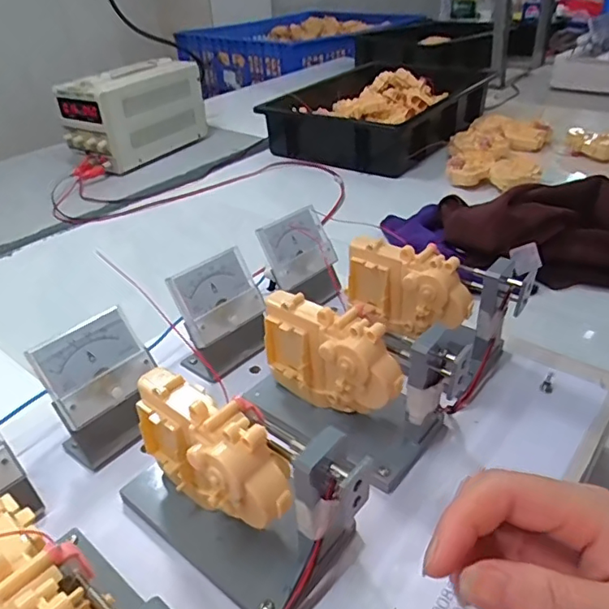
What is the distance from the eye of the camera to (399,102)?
3.852ft

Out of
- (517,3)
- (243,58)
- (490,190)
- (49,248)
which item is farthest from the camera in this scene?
(517,3)

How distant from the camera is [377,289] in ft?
1.328

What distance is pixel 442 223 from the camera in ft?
2.260

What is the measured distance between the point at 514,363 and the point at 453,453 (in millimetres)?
107

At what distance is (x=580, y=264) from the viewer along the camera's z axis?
606 mm

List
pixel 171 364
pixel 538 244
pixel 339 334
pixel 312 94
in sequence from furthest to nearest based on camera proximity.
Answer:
1. pixel 312 94
2. pixel 538 244
3. pixel 171 364
4. pixel 339 334

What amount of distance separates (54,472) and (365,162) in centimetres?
76.5

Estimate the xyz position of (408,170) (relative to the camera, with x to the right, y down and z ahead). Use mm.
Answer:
(188, -242, 957)

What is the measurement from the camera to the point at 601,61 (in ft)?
4.856

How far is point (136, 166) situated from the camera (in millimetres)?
1013

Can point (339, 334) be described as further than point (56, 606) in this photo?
Yes

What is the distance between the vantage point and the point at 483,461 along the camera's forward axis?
0.327m

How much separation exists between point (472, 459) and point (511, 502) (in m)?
0.123

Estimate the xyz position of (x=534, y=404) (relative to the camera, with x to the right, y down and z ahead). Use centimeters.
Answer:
(15.8, 6.9, 36.5)

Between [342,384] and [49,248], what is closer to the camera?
[342,384]

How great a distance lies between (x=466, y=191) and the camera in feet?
2.844

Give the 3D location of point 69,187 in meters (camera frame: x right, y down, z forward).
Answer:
(-0.407, -0.202, 0.918)

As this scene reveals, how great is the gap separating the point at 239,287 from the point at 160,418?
0.157 metres

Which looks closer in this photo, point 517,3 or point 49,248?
point 49,248

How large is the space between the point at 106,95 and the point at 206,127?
294 mm

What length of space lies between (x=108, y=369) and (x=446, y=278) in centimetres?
23.1

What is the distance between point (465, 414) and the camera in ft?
1.178
